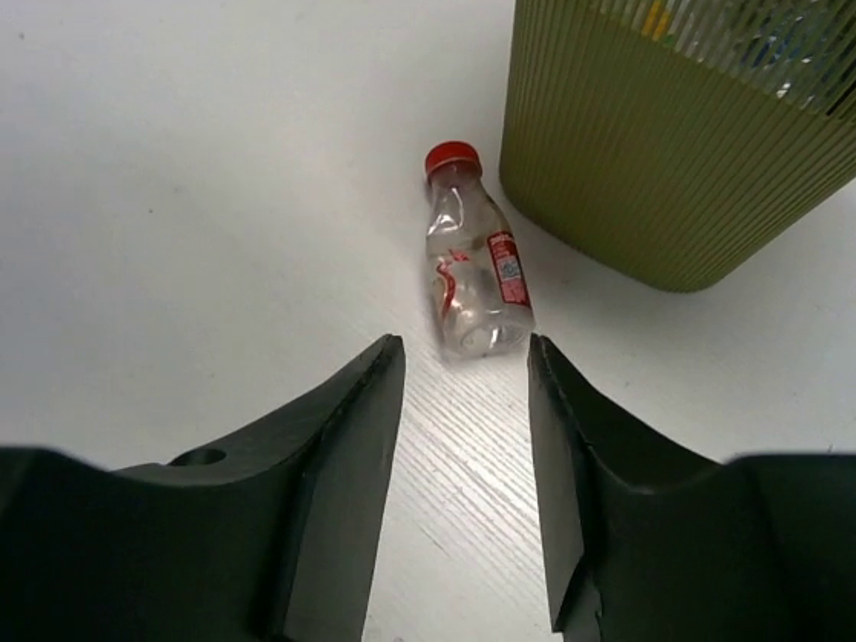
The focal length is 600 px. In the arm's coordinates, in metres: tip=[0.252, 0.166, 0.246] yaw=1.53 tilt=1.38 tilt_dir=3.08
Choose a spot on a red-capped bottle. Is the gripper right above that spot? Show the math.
Red-capped bottle: pixel (475, 267)
Spot straight below the gripper: (432, 497)
Offset right in the image ≈ 0.019 m
Offset up in the image ≈ 0.133 m
Image right, in the arm's axes = (cos(yaw), sin(yaw)) = (cos(1.53), sin(1.53)) = (0.041, 0.999)
Image up, in the arm's axes = (-sin(yaw), cos(yaw)) = (-0.999, 0.041)
Move = offset right × image right + offset up × image up = 0.019 × (0.041, 0.999) + 0.133 × (-0.999, 0.041) = (-0.132, 0.024) m
New position = tip + move = (0.252, 0.166) + (-0.132, 0.024) = (0.120, 0.190) m
Length of the move = √((-0.132)² + 0.024²) = 0.134 m
Lined up (within 0.02 m)? 0.134 ≥ 0.02, so no
